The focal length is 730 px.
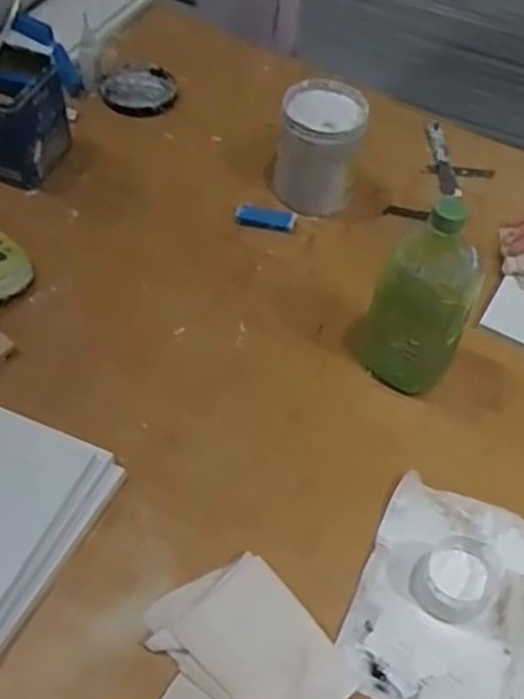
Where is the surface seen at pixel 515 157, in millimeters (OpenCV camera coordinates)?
(412, -306, 1187)

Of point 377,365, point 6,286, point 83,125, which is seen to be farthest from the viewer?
point 83,125

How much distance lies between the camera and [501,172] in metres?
1.132

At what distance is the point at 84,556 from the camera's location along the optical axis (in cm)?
62.5

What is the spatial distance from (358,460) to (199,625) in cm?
22.0

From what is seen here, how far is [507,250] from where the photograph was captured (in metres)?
0.870

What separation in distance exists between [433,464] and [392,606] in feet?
0.546

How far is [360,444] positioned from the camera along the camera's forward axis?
70.8 centimetres

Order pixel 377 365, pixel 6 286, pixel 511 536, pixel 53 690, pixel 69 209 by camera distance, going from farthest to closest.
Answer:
1. pixel 69 209
2. pixel 6 286
3. pixel 377 365
4. pixel 511 536
5. pixel 53 690

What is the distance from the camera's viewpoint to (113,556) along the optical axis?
0.629m

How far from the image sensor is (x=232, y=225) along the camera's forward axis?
2.980 feet

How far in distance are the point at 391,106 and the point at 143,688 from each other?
77.9 centimetres

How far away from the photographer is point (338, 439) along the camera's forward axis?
70.4cm

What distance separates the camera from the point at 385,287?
2.226ft

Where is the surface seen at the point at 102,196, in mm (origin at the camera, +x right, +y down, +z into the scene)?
(-186, -178, 902)

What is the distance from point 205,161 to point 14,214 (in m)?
0.248

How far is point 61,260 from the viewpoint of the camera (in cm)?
82.4

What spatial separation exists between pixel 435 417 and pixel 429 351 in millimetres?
90

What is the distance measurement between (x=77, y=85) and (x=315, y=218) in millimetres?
386

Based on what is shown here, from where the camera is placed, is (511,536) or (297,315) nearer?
(511,536)

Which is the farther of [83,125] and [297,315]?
[83,125]

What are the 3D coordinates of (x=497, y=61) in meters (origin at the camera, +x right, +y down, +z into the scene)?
(0.500, -0.603, 1.573)

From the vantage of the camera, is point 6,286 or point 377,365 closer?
point 377,365
